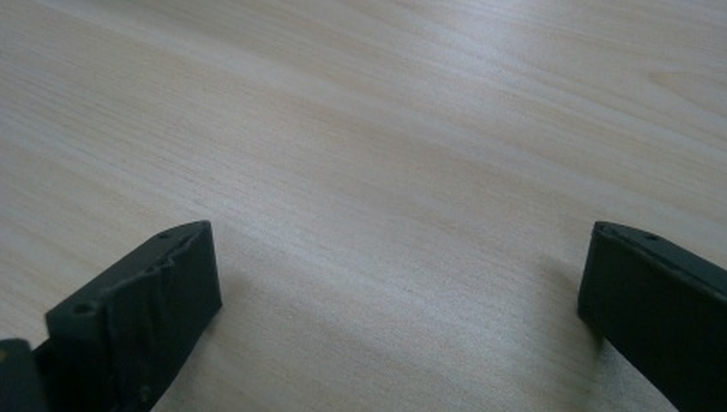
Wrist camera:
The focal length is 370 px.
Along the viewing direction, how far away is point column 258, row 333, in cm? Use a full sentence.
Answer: The camera is separated from point column 258, row 333 by 10.2 centimeters.
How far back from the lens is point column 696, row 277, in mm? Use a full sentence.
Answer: From the lens, point column 696, row 277 is about 64 millimeters away.
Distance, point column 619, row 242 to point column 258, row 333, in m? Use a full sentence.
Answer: The direct distance between point column 619, row 242 and point column 258, row 333 works out to 0.090 meters.
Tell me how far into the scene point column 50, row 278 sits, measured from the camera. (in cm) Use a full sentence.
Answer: The estimated depth of point column 50, row 278 from the camera is 10.8 centimeters.
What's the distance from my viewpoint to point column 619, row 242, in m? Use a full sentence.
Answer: The camera is separated from point column 619, row 242 by 0.077 meters.
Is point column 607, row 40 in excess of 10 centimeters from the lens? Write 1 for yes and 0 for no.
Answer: 1
